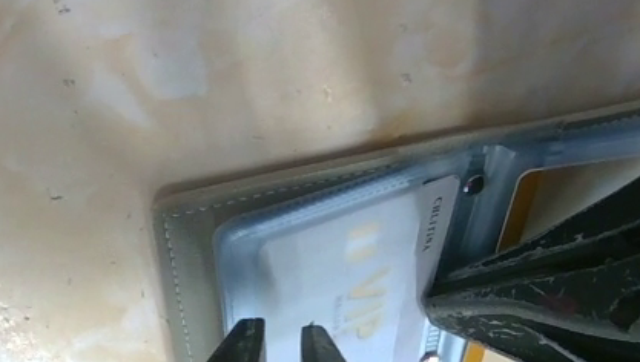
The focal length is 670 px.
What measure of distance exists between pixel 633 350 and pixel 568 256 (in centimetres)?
2.4

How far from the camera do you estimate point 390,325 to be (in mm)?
188

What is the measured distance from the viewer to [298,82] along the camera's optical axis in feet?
0.458

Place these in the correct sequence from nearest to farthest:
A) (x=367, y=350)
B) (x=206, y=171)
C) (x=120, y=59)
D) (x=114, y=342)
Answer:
(x=120, y=59)
(x=206, y=171)
(x=114, y=342)
(x=367, y=350)

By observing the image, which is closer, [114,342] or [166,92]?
[166,92]

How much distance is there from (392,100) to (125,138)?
0.192 ft

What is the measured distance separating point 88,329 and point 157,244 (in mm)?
30

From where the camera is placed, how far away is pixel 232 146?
0.468 ft

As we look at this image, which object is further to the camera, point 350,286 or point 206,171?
point 350,286

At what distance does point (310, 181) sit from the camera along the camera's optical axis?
152 mm

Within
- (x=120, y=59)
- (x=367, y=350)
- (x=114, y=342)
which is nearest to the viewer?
(x=120, y=59)

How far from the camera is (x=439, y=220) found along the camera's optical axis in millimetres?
169

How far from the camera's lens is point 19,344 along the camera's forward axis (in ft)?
0.501

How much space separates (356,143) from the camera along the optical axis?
0.154m

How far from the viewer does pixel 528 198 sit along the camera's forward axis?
0.174m

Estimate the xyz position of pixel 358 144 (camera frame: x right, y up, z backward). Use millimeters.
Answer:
(8, 8, -155)

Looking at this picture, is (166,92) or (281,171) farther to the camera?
(281,171)

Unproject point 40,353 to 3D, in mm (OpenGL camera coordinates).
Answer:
(-69, -43, -157)

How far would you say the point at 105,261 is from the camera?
0.148 m

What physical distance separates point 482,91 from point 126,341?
10.7 cm

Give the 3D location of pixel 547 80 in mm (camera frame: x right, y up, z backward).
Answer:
(54, 23, -164)

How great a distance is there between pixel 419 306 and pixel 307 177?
6.1cm

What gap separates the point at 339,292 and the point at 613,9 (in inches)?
3.58
